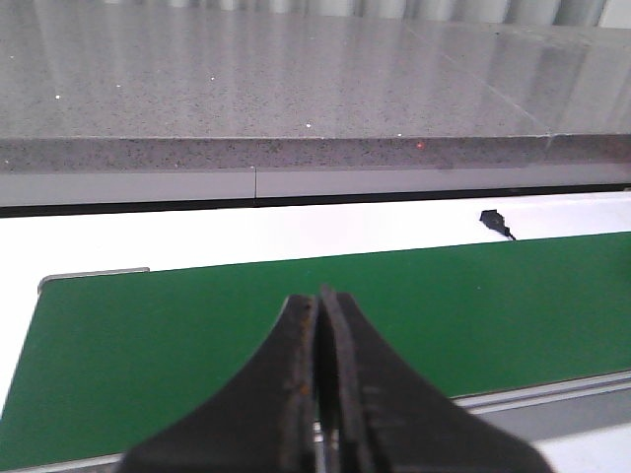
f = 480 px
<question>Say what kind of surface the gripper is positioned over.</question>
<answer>It is over a flat, empty green surface that looks like a conveyor belt.</answer>
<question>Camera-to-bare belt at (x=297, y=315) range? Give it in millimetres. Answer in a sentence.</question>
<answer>In camera coordinates, the bare belt at (x=297, y=315) has a depth of 105 mm.</answer>
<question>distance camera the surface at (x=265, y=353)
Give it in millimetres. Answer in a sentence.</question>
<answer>The camera is separated from the surface at (x=265, y=353) by 89 mm.</answer>
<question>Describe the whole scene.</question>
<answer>A flat green belt, with nothing on it, runs across the view between pale metal edges. A dark gripper reaches in from the bottom, and a small black fitting sits on the pale strip beyond the belt at the right. A speckled grey surface fills the background.</answer>
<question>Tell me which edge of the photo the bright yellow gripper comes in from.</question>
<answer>The bottom edge, but the gripper is dark, not yellow.</answer>
